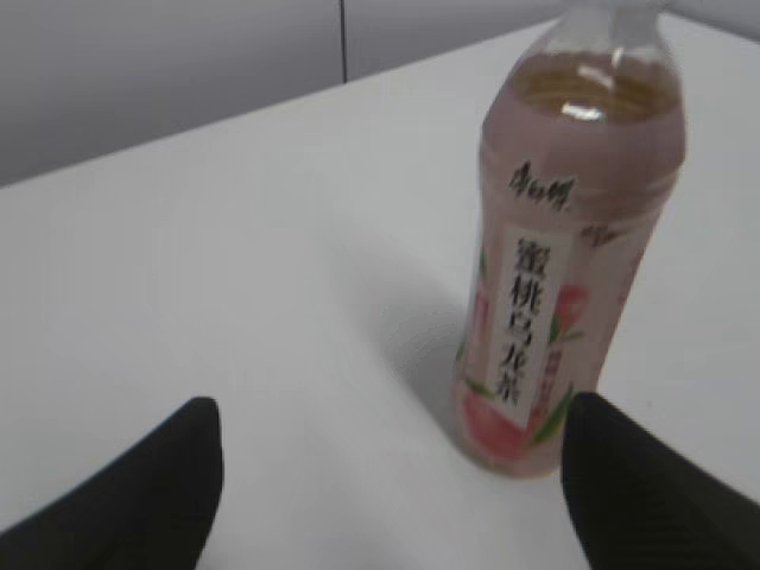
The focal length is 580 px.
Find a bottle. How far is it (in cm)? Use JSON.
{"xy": [558, 260], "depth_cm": 18.7}
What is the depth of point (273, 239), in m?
0.39
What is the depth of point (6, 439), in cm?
27.6
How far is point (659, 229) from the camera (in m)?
0.40
